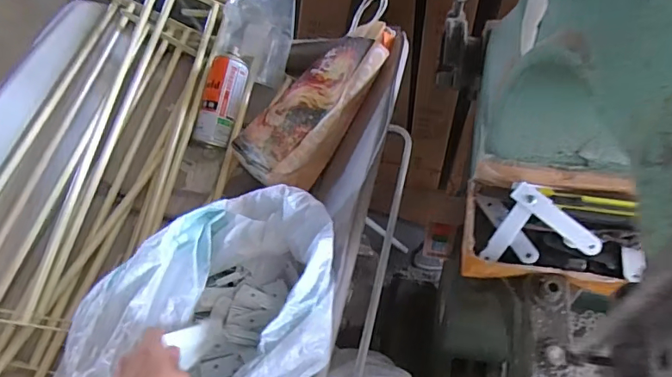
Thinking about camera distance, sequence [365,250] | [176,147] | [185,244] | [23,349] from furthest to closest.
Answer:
[365,250] → [176,147] → [23,349] → [185,244]

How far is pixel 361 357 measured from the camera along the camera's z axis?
0.758 metres

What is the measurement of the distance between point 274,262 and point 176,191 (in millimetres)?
279

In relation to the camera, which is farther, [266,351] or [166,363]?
[266,351]

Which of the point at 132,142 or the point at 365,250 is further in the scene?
the point at 365,250

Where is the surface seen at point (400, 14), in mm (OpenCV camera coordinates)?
(146, -395, 1116)

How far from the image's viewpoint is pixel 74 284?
766 mm

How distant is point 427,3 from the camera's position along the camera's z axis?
1092 millimetres

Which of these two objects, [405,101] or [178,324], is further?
[405,101]

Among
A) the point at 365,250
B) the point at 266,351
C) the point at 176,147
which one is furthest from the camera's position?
the point at 365,250

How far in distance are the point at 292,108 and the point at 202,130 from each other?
18.1 centimetres

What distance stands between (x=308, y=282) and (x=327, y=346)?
0.235ft

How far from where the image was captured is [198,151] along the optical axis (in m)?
0.921

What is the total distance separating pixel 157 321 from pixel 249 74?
0.540 metres

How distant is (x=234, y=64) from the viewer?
0.892 meters

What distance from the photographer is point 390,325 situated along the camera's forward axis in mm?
1402

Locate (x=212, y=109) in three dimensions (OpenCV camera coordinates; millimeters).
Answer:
(-217, -139, 878)

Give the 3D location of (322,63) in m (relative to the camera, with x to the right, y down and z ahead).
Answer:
(-0.023, -0.216, 0.852)

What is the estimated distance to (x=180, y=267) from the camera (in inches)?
22.61

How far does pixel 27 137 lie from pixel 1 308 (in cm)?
28.9

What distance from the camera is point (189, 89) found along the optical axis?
0.923 meters

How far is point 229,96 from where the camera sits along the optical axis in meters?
0.889

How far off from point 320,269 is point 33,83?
68.4 centimetres
